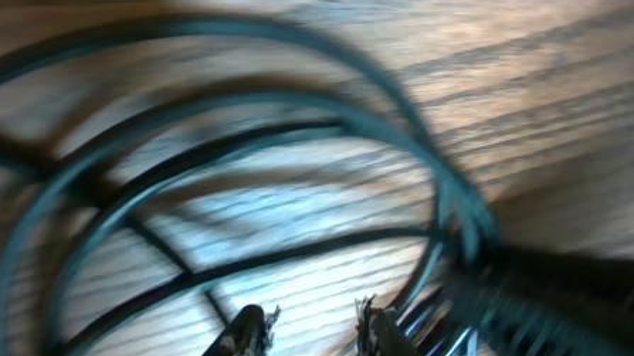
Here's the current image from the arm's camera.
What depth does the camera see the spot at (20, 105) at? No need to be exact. roughly 0.09 m
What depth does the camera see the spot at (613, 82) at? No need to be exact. roughly 0.12 m
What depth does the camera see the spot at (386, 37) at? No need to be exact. roughly 0.10 m
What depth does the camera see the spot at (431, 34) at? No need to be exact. roughly 0.10 m
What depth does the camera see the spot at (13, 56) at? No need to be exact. roughly 0.08 m
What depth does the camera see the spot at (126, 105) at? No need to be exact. roughly 0.09 m
